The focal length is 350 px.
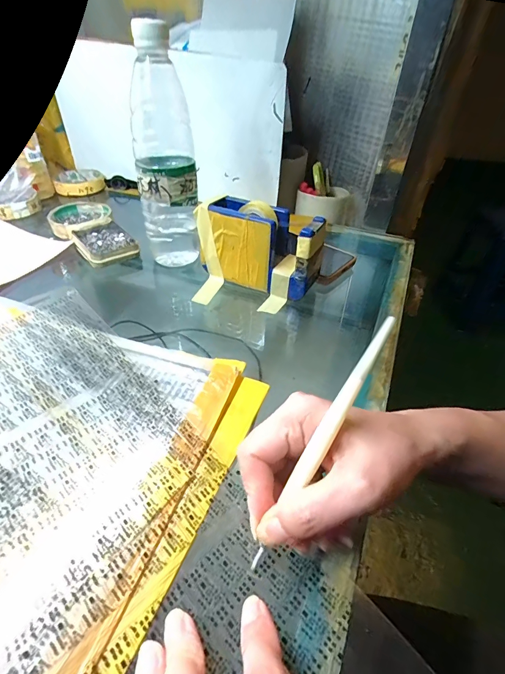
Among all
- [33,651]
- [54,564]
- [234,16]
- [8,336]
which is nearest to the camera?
[33,651]

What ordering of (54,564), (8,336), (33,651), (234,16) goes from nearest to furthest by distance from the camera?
(33,651)
(54,564)
(8,336)
(234,16)

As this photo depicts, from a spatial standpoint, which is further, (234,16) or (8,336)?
(234,16)

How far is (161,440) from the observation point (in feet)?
0.788

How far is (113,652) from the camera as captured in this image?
0.162m

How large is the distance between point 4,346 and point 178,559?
240mm

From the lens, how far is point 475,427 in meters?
0.217

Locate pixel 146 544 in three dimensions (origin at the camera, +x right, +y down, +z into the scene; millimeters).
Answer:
(-58, 114, 194)

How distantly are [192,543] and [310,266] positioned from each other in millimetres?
268

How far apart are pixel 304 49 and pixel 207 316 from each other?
0.447 meters

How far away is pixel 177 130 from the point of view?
378 mm

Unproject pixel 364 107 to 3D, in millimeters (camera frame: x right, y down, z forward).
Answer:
(166, -340, 526)

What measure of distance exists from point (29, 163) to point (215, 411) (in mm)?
573

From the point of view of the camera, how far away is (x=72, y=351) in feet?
1.004

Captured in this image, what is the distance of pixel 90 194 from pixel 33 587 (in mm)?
623

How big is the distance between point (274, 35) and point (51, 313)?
0.476 m

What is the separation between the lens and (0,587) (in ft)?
0.574

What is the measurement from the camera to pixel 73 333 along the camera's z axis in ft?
1.061

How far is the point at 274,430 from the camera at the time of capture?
0.193 metres

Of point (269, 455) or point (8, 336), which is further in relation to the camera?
point (8, 336)

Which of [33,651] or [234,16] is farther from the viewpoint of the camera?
[234,16]

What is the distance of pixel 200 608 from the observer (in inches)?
6.98

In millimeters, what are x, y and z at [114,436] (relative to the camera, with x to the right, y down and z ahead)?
(-95, 68, 242)
